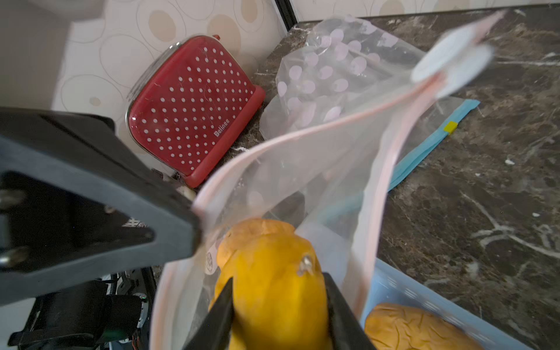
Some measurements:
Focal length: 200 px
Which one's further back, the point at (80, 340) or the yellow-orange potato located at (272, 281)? the point at (80, 340)
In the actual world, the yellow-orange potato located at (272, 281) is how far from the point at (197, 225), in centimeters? approximately 3.5 centimeters
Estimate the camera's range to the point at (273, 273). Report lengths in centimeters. approximately 7.3 centimeters
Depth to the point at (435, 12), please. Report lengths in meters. approximately 0.380 meters
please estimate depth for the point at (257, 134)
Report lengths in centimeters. approximately 44.7 centimeters
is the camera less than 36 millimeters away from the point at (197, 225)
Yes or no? no
